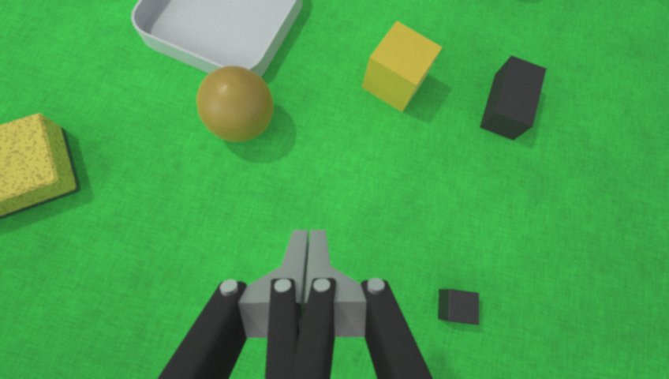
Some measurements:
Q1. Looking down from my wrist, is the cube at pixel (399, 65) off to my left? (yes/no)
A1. no

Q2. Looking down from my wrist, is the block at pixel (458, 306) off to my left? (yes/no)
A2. no

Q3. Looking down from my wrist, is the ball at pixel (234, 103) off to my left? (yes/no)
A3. yes

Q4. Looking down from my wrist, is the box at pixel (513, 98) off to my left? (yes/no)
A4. no

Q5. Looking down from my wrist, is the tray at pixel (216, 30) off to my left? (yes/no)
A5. yes

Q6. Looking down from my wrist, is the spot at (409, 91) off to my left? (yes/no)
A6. no

